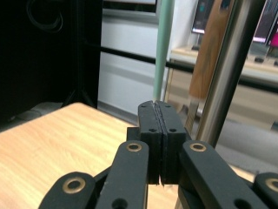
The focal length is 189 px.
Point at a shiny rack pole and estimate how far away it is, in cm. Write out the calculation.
Location: (227, 65)
Opposite edges: (216, 66), (239, 74)
Apparent size = √((239 − 216)² + (74 − 66)²) = 24 px
Actual size ≈ 1.7 cm
Distance from the camera = focal length × actual size ÷ apparent size = 189 × 1.7 ÷ 24 = 13.4 cm
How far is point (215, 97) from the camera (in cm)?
14.2
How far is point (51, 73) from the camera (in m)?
1.630
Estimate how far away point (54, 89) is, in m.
1.715
